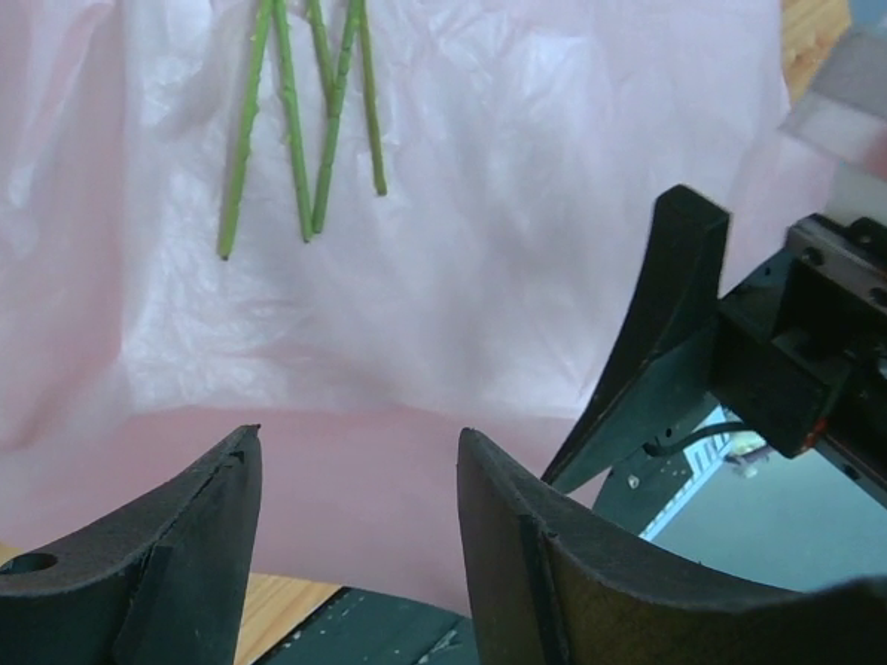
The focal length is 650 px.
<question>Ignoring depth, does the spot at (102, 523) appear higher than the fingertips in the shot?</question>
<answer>No.</answer>
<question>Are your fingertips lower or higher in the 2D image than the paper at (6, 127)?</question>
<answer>Lower.</answer>
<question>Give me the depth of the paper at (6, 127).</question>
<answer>233 mm.</answer>
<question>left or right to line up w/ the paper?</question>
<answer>Left.</answer>
